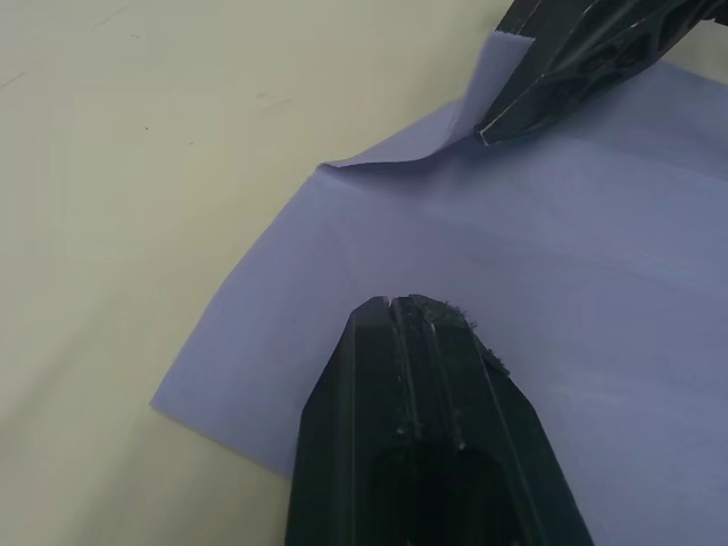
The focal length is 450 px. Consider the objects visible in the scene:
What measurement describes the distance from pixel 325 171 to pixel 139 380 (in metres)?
0.066

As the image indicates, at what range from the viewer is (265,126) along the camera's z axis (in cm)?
12.8

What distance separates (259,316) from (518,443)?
0.182 ft

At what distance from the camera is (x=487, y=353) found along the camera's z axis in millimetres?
73

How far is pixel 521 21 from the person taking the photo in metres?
0.101

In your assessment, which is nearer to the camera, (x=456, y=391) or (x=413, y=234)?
(x=456, y=391)

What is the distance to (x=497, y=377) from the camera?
0.068 m

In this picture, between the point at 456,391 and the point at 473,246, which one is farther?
the point at 473,246

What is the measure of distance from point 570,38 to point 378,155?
0.051m

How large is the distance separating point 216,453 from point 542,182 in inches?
3.92

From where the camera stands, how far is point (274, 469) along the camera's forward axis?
0.251 feet

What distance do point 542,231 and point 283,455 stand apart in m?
0.080

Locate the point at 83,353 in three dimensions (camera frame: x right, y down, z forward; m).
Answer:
(-0.057, 0.016, 0.089)

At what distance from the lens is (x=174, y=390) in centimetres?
8.4

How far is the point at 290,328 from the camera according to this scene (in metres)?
0.091

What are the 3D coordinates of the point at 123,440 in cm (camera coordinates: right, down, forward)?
(-4.4, 3.1, 8.1)

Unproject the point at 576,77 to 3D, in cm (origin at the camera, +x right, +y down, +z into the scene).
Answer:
(4.7, -4.4, 9.9)

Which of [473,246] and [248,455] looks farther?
[473,246]

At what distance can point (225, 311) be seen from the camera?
0.092 metres

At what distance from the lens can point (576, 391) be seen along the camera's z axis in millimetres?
90
